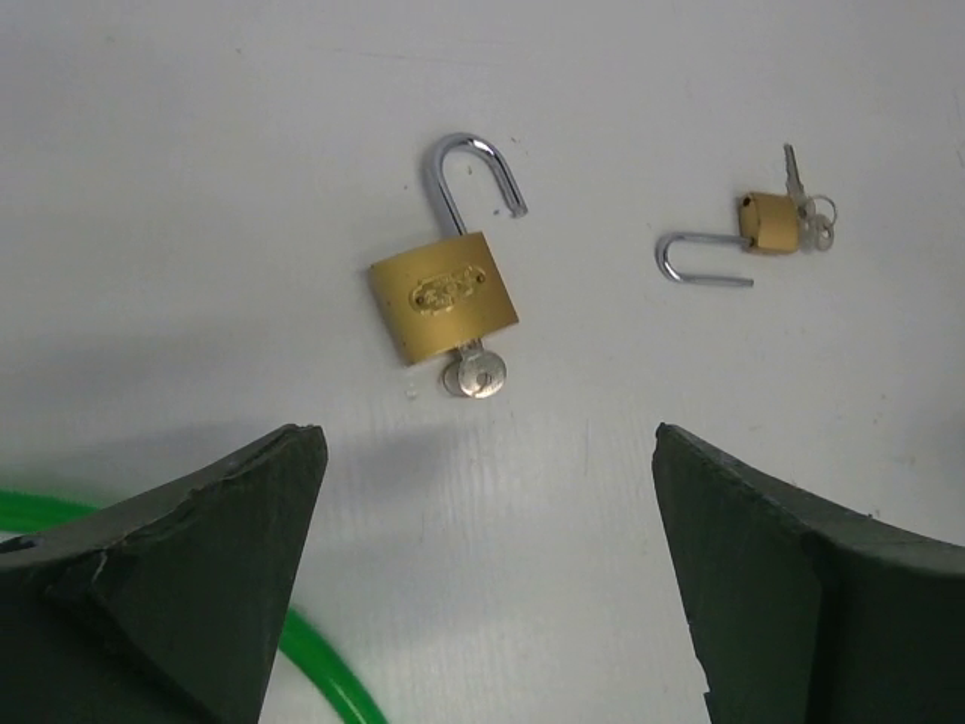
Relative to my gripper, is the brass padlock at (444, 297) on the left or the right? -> Left
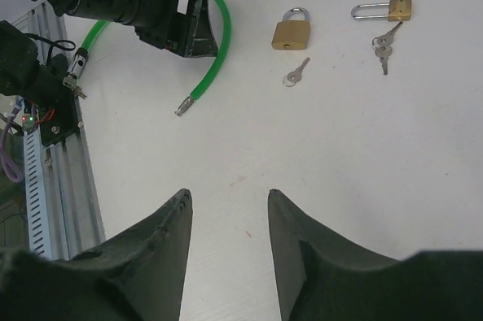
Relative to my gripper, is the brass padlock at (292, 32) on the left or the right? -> Right
